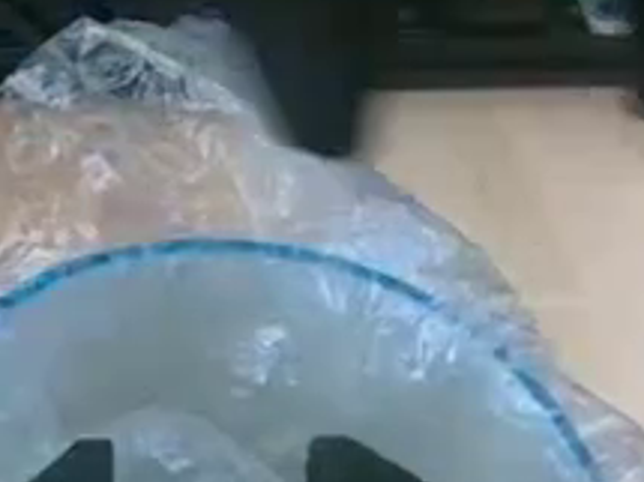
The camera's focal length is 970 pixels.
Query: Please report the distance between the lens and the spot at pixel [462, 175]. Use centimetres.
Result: The depth is 29.5 centimetres.
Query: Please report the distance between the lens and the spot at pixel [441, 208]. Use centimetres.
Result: The depth is 28.4 centimetres.
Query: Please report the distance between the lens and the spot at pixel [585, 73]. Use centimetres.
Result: The depth is 33.5 centimetres.
